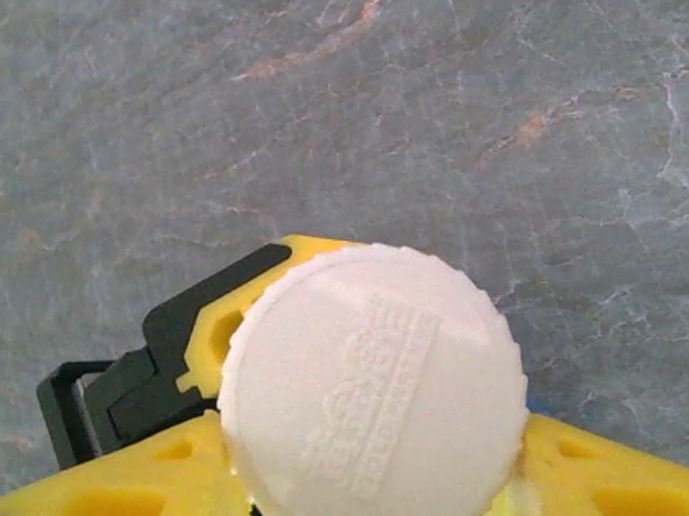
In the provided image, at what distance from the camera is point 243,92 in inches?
15.04

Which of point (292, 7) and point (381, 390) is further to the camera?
point (292, 7)

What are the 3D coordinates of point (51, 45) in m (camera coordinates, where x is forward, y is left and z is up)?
(0.476, 0.218, 0.159)

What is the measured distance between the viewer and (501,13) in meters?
0.299

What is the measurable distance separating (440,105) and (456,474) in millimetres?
260

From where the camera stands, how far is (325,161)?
35.2 cm

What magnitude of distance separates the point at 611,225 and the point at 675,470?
22.1 cm

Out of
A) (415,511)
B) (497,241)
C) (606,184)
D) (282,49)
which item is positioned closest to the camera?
(415,511)

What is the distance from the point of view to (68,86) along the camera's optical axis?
0.466 metres

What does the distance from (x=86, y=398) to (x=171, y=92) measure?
298 mm

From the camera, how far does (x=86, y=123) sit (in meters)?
0.456

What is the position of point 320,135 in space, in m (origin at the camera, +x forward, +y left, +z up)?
(0.354, 0.013, 0.069)

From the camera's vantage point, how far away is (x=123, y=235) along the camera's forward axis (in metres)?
0.436

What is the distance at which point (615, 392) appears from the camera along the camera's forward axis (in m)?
0.277

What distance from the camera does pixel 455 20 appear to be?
312 mm

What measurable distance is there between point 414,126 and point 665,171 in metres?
0.122

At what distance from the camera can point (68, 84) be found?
1.529 ft

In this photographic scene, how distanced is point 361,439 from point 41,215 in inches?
18.19

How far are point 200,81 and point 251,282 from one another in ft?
0.924

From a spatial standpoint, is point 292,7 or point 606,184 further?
point 292,7

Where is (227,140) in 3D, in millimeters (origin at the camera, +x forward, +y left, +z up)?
(389, 71, 72)

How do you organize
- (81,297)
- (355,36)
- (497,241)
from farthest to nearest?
(81,297)
(355,36)
(497,241)
